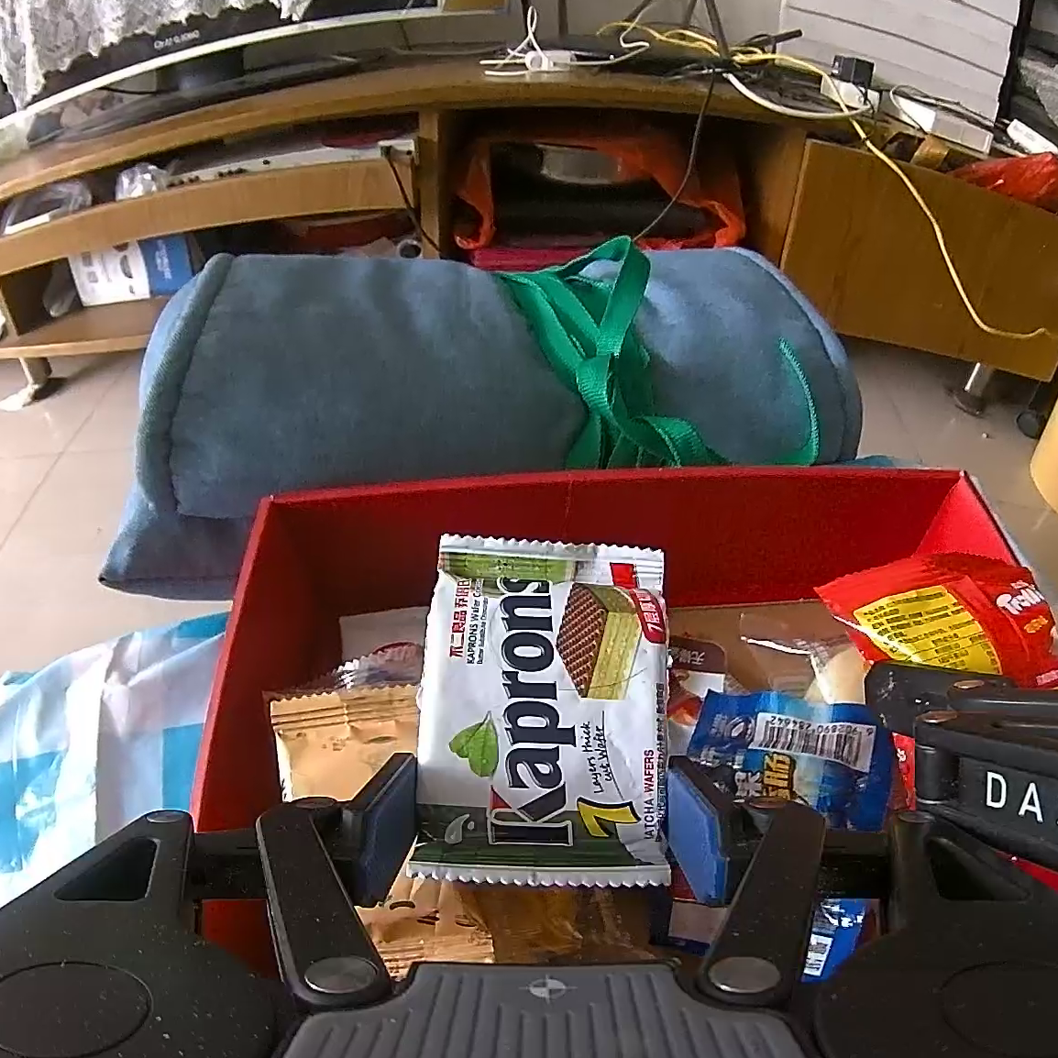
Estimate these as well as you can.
I need the width of the white-green Kapron packet at (540, 750). Tell me briefly.
=> Best guess: 5 centimeters.
Need to know the nearer one: the white-green Kapron packet at (540, 750) or the wooden TV stand at (831, 216). Tell me briefly.
=> The white-green Kapron packet is closer to the camera.
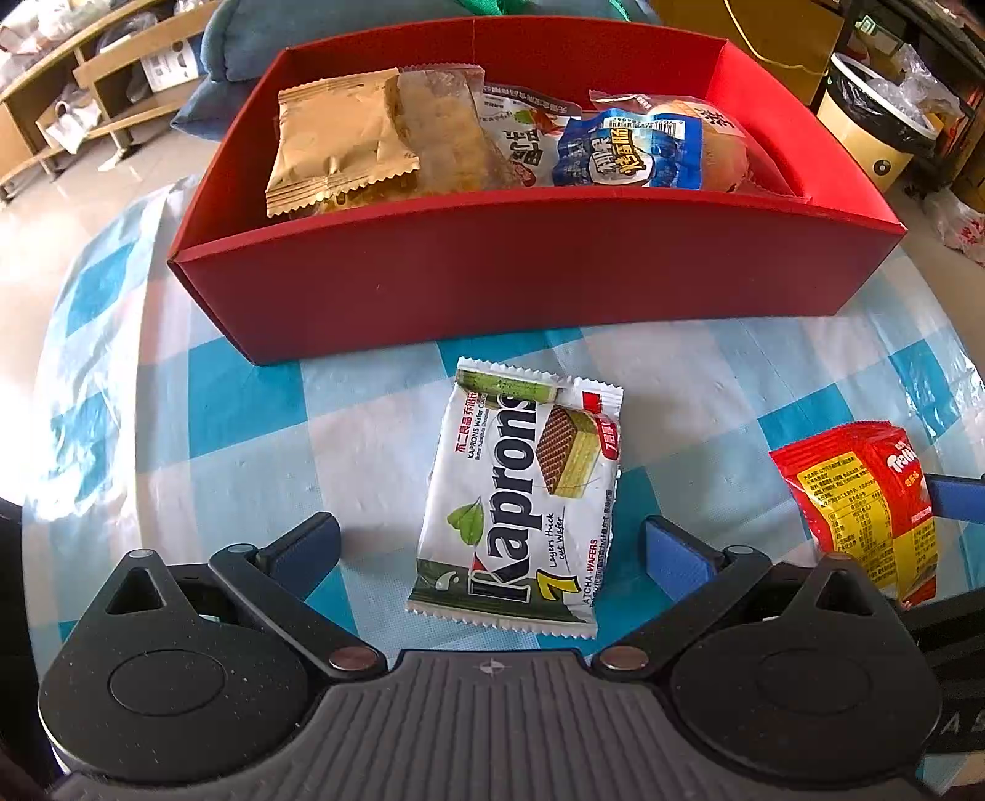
Need to know the nearer one: the blue packet at (614, 148) or the red-yellow packet at (856, 482). Tell me briefly.
=> The red-yellow packet is closer to the camera.
